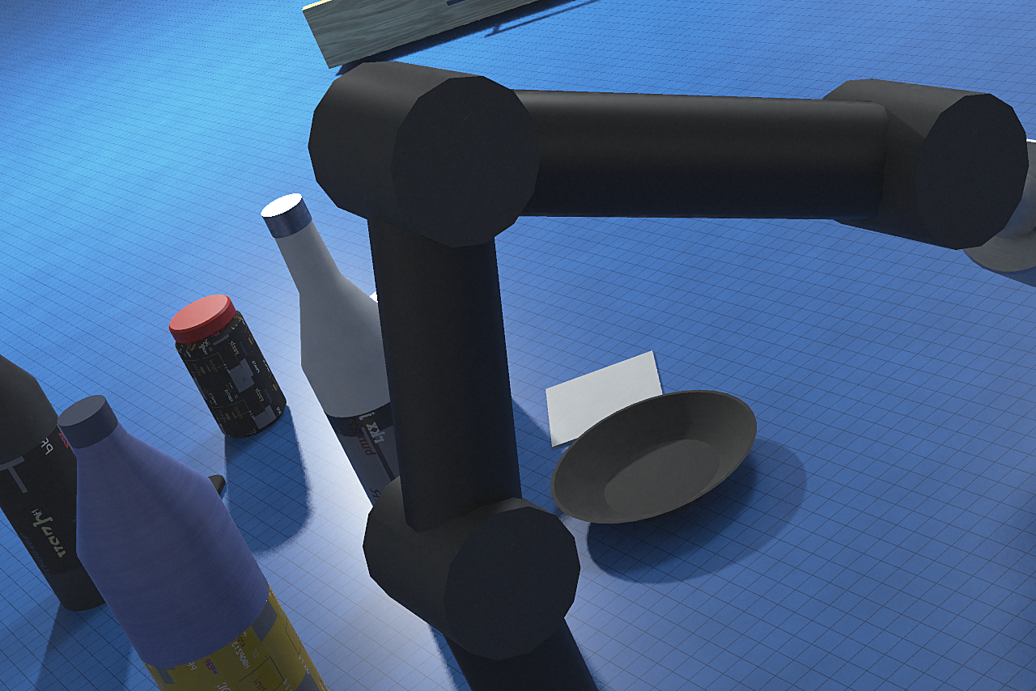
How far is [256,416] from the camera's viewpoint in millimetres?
1620

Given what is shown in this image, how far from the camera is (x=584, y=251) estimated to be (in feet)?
5.575

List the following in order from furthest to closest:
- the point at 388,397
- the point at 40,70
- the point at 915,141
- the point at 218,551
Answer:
the point at 40,70, the point at 388,397, the point at 218,551, the point at 915,141

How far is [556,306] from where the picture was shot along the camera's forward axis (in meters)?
1.623

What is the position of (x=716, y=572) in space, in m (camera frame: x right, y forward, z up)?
(0.133, 1.195, -0.152)

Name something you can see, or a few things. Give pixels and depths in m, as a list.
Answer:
- bottle (176, 565): 1.022 m
- tile (599, 396): 1.449 m

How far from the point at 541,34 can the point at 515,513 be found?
58.38 inches

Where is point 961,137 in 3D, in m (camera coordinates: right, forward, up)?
(0.228, 0.919, 0.107)

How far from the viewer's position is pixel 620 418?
136.8 centimetres

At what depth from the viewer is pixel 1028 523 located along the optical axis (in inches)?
43.94

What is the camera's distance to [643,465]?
133.3cm

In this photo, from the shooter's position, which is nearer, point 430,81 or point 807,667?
point 430,81

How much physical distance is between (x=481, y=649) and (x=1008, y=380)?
1.695 ft

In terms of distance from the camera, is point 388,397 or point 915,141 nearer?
point 915,141

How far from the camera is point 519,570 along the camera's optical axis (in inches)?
35.94

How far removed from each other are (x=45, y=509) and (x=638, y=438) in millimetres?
477

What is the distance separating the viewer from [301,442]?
158.5 cm

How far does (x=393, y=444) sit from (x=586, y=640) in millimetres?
197
